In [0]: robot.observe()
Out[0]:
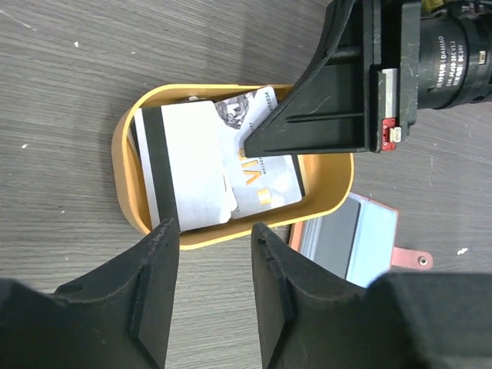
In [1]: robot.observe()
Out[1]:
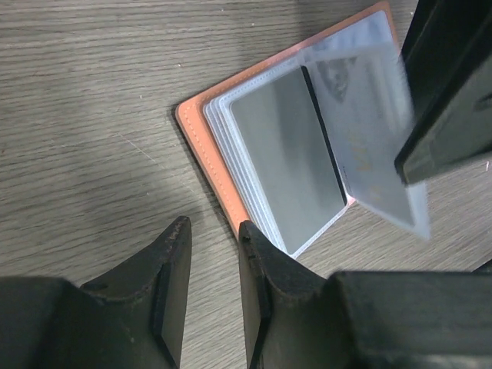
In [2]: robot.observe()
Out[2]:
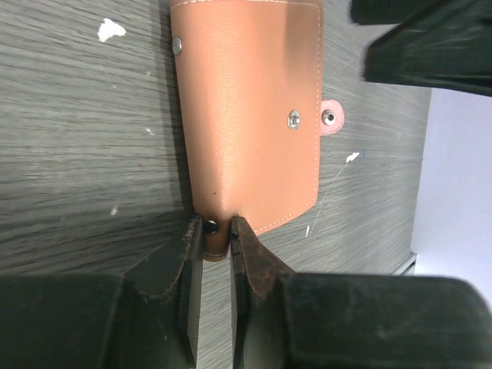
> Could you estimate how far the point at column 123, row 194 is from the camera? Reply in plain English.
Measured from the camera, the point at column 123, row 194 is 12.1 centimetres away.
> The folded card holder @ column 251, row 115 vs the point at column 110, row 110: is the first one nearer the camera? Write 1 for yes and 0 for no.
0
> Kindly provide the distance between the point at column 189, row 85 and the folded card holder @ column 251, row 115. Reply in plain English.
A straight line from the point at column 189, row 85 to the folded card holder @ column 251, row 115 would be 2.9 centimetres long.
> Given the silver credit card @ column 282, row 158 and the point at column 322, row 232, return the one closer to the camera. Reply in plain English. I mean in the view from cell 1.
Of the silver credit card @ column 282, row 158 and the point at column 322, row 232, the lower depth value goes to the silver credit card @ column 282, row 158.
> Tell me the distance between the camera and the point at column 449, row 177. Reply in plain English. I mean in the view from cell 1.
The camera sees the point at column 449, row 177 at a depth of 28.2 centimetres.
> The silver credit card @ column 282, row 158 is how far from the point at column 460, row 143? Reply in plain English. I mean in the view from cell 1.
Straight-line distance, the point at column 460, row 143 to the silver credit card @ column 282, row 158: 7.7 centimetres.
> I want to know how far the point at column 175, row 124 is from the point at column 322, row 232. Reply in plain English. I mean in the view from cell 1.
The direct distance between the point at column 175, row 124 and the point at column 322, row 232 works out to 11.1 centimetres.
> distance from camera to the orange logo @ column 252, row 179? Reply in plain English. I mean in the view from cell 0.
The distance from the camera to the orange logo @ column 252, row 179 is 24.1 centimetres.
